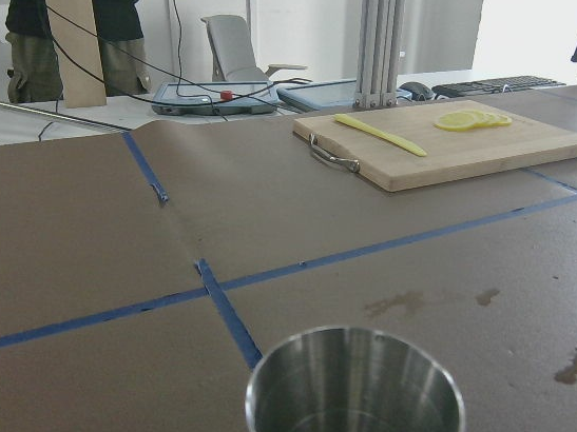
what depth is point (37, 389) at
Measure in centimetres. 33.3
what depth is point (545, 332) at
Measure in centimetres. 38.5
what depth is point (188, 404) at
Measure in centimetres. 32.2
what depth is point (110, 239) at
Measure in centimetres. 50.6
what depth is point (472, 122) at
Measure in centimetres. 74.9
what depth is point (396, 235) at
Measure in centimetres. 50.2
